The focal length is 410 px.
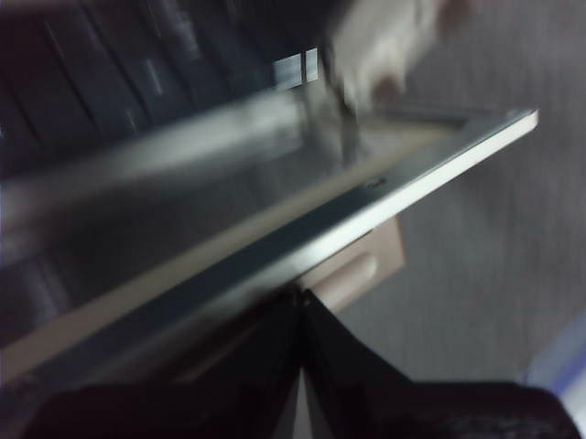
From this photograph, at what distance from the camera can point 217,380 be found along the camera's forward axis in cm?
8.0

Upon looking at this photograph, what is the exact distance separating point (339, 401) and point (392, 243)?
9.1cm

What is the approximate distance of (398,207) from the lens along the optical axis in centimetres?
14.4

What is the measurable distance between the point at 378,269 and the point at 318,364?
0.071 meters

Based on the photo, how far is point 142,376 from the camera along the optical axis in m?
0.114

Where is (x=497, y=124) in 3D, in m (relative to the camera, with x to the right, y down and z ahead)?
(0.079, -0.038, 0.167)

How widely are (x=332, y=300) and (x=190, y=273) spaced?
0.158 ft

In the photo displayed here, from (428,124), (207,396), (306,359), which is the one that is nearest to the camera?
(207,396)

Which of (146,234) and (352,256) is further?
(146,234)

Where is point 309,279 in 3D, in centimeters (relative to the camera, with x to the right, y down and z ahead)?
(0.3, 1.9, 13.4)

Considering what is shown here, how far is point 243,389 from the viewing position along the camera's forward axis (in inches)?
2.38

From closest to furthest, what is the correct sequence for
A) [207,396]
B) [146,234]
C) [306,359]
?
[207,396] < [306,359] < [146,234]

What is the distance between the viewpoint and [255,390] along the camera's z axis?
0.223 feet

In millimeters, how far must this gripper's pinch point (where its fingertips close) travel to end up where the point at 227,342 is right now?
24

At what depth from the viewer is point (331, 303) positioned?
143 millimetres

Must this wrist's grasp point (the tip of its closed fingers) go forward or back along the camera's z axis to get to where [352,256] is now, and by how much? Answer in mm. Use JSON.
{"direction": "forward", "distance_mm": 20}

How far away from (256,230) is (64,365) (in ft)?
0.223

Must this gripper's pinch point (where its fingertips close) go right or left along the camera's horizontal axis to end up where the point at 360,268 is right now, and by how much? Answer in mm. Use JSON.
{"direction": "right", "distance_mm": 20}

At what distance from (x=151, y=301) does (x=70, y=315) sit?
0.029 m

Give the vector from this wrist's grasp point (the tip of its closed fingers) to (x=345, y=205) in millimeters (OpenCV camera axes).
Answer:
(15, -35, 19)

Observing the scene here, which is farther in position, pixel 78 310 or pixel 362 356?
pixel 78 310

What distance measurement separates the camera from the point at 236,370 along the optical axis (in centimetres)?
8.3

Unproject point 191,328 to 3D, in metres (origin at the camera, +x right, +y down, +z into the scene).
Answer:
(-0.030, 0.030, 0.116)

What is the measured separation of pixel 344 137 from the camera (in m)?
0.242

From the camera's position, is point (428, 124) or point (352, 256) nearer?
point (352, 256)

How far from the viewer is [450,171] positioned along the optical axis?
0.152 m
